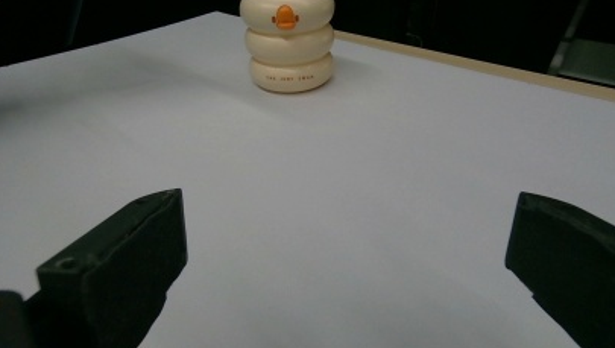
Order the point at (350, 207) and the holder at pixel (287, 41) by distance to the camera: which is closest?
the point at (350, 207)
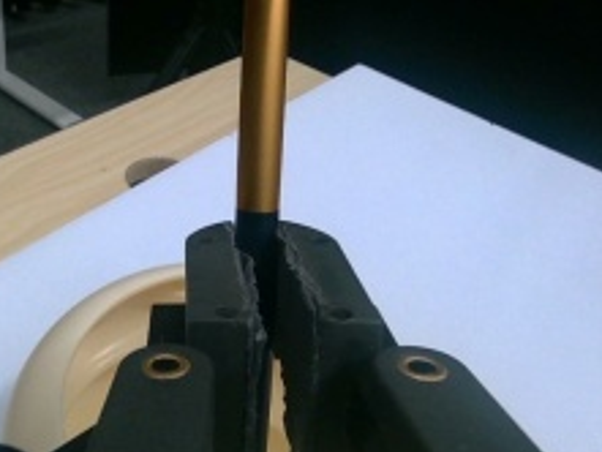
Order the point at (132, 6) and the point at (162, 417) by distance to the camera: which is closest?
the point at (162, 417)
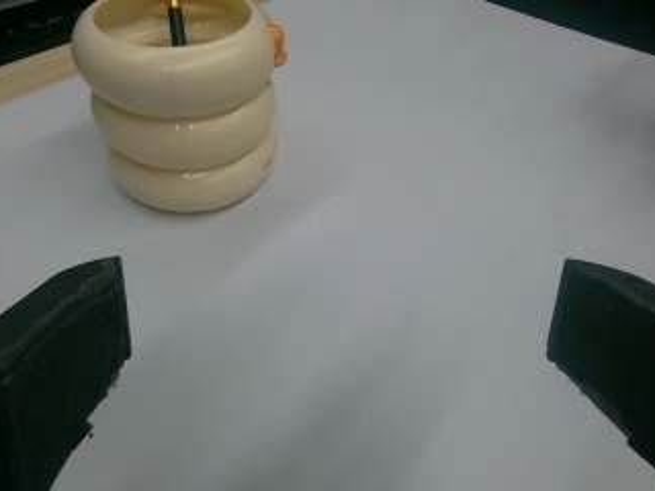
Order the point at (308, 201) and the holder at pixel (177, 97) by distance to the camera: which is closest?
the holder at pixel (177, 97)
